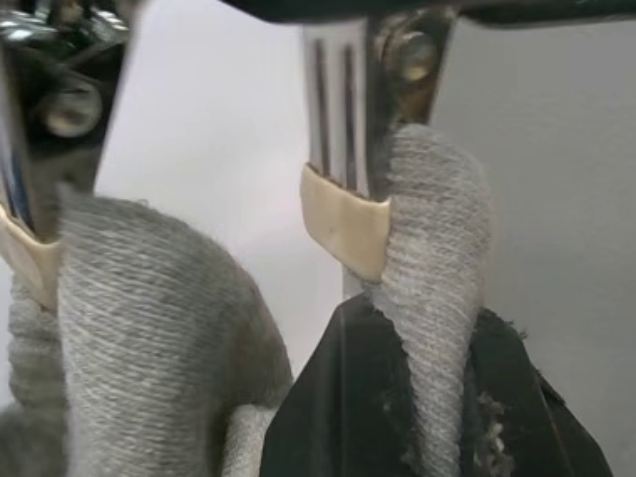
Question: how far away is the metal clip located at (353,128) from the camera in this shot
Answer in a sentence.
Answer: The metal clip located at (353,128) sits about 3.2 in away.

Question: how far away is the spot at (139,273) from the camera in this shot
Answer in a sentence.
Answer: The spot at (139,273) sits about 3.3 in away.

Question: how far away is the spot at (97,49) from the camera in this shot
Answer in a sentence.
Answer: The spot at (97,49) sits about 3.6 in away.

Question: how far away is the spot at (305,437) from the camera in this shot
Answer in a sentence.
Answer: The spot at (305,437) sits about 2.6 in away.

